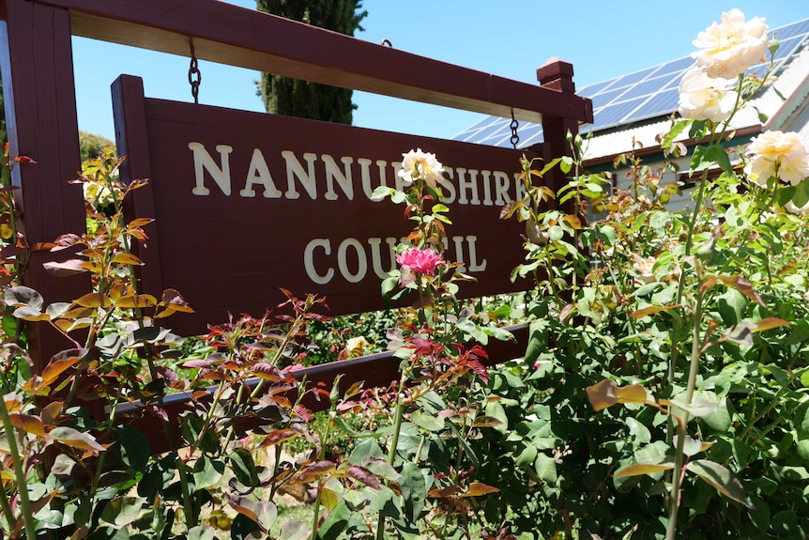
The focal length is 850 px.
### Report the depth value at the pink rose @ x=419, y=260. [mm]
1248 millimeters.

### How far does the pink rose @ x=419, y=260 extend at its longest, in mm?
70 millimeters.

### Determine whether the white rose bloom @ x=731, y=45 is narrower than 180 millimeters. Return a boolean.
True

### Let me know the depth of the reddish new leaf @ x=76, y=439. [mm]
862 millimeters.

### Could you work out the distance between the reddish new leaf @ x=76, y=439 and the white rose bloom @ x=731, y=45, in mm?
949 millimeters.

